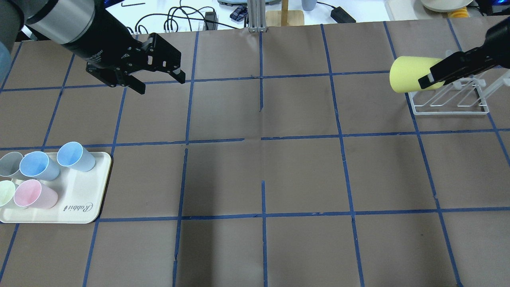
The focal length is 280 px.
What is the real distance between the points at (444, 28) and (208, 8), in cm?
94.8
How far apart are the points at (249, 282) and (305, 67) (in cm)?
70.9
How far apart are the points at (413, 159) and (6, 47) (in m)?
0.916
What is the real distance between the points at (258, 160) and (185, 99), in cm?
34.0
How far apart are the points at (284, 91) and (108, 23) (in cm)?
64.8
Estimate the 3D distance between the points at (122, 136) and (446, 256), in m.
0.997
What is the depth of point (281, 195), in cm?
80.5
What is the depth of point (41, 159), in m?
0.850
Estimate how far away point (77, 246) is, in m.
0.774
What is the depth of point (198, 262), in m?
0.743
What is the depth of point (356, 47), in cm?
101.2
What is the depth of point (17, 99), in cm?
100.0
